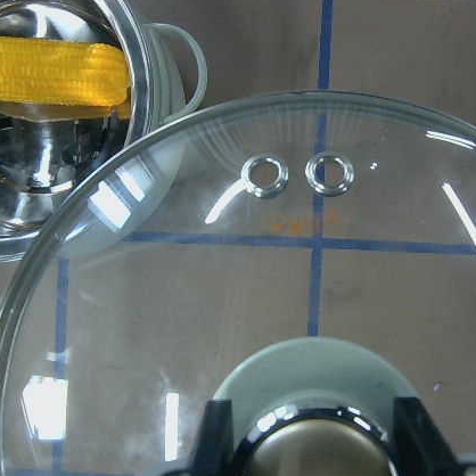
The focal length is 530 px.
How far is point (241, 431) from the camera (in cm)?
14.7
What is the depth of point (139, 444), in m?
0.23
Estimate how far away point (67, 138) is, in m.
0.45
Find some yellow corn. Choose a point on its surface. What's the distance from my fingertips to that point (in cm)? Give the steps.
Where the fingertips would meet: at (312, 427), depth ≈ 16.0 cm
Yellow corn: at (40, 71), depth ≈ 40.0 cm
Ahead = object depth - fingertip depth = 40.0 - 16.0 = 24.0 cm
Right of the fingertips ≈ -19.1 cm
Down from the fingertips ≈ -18.1 cm
Total distance = sqrt(ahead^2 + right^2 + down^2) = sqrt(24.0^2 + (-19.1)^2 + (-18.1)^2) = 35.6 cm
